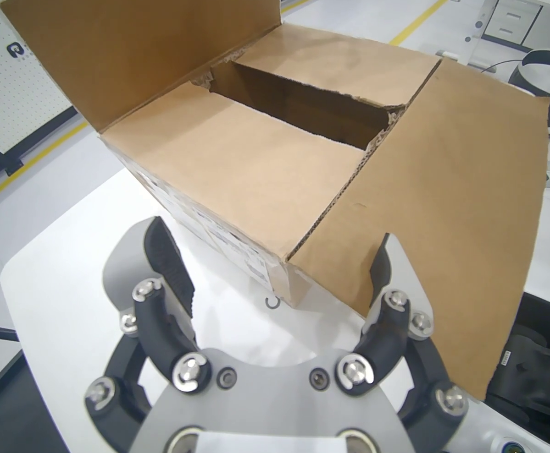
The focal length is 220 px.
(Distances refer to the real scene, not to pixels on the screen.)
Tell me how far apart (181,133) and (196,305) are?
0.206m

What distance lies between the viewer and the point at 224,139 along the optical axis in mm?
191

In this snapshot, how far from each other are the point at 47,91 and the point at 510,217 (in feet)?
8.267

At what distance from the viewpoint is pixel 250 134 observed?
19.0 centimetres

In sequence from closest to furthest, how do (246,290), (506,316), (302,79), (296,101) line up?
(506,316) → (302,79) → (246,290) → (296,101)

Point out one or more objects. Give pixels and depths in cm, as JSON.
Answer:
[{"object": "box", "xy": [245, 166], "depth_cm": 17.3}]

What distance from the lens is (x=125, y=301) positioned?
8.0 cm

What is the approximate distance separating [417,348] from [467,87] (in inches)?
10.07

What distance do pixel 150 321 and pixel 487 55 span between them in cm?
301.6

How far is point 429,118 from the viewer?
7.15 inches

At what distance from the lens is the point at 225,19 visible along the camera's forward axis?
24.8cm

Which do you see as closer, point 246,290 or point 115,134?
point 115,134

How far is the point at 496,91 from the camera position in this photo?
195mm

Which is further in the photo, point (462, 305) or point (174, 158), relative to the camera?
point (174, 158)

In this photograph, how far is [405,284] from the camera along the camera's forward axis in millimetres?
95

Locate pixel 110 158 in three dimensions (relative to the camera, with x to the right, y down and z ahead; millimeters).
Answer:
(-1125, -465, 1437)

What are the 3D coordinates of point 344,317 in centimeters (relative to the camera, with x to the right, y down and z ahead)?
(8.2, 10.8, 25.8)

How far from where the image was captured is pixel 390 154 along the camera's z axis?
16.6 centimetres
